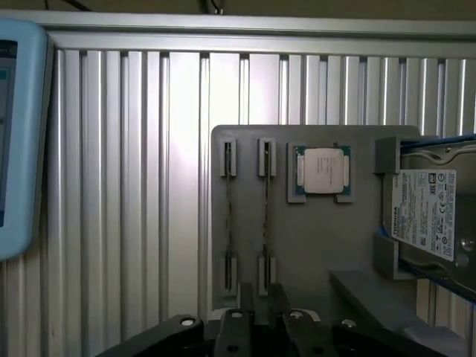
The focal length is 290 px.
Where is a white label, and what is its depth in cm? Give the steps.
Location: (425, 212)
Edges: (420, 248), (423, 169)
Span in pixels = √((423 − 420)² + (248 − 169)²) = 79 px
Real span ≈ 6.1 cm
Distance from the camera = focal length × real span ÷ span in pixels = 290 × 6.1 ÷ 79 = 22.4 cm
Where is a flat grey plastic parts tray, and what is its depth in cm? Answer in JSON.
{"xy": [312, 246], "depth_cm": 29.0}
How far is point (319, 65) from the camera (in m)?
0.294
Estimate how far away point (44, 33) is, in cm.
26.2
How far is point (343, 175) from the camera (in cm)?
27.7
